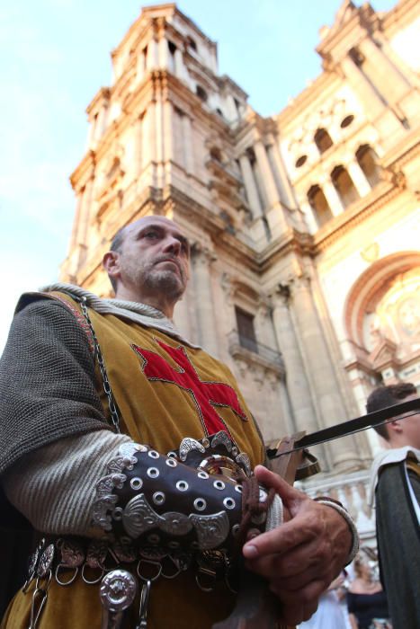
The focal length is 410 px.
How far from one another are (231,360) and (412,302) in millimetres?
5655

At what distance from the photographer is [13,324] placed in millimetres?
1460

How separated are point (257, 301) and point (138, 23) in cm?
1847

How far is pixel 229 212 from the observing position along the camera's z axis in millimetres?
15945

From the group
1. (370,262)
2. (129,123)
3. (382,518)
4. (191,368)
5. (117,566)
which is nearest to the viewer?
(117,566)

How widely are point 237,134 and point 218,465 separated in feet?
67.7

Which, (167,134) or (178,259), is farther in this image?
(167,134)

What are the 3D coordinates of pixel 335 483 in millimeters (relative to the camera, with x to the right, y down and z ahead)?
(2669, 3620, 8844)

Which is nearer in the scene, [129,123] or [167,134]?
[167,134]

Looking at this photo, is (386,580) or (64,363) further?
(386,580)

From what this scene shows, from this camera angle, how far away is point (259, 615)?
0.90 meters

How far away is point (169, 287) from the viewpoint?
2.23m

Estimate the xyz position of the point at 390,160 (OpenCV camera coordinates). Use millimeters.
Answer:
(5271, -4497, 12078)

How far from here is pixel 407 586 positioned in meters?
1.99

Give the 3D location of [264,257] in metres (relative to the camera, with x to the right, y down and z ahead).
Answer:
(1.93, -2.00, 14.54)

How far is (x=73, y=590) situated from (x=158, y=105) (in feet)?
56.6

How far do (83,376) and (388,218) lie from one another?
13106 millimetres

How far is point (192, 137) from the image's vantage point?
54.5ft

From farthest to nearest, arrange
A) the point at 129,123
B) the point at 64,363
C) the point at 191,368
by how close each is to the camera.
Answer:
the point at 129,123, the point at 191,368, the point at 64,363

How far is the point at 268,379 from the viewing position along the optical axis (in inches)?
469

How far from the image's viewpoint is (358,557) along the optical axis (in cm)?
569

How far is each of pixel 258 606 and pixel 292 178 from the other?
59.3 ft

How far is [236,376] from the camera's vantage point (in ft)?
35.3
